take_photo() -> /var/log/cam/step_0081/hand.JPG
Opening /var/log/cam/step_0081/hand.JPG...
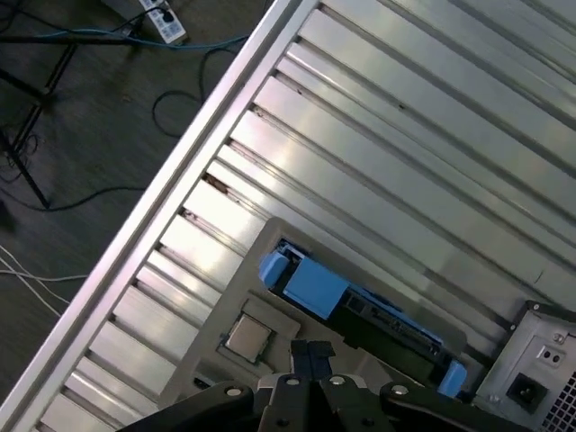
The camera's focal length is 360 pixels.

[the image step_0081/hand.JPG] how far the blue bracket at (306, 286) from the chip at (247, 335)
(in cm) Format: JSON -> {"estimate_cm": 16.2}
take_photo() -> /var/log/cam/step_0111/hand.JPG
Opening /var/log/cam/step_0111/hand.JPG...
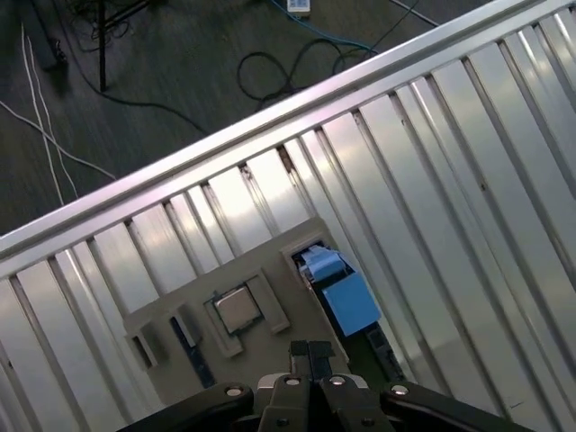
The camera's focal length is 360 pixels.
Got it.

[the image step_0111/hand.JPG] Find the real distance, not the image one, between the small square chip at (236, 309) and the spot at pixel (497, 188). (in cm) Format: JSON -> {"estimate_cm": 27.4}
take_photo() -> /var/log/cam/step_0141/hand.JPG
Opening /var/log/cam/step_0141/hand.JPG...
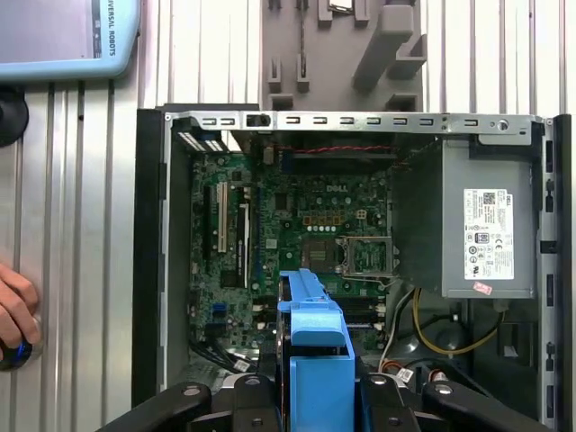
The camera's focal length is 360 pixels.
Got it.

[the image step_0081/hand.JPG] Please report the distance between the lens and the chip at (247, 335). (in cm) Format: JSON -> {"estimate_cm": 31.7}
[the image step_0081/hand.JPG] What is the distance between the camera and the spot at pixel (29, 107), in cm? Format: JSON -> {"estimate_cm": 116.7}
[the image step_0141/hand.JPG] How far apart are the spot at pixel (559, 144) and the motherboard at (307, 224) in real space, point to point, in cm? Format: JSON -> {"estimate_cm": 25.9}
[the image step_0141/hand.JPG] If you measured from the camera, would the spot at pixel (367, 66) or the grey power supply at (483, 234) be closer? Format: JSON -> {"estimate": "grey power supply at (483, 234)"}
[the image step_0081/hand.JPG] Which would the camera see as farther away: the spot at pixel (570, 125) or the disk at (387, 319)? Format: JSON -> {"estimate": "spot at pixel (570, 125)"}
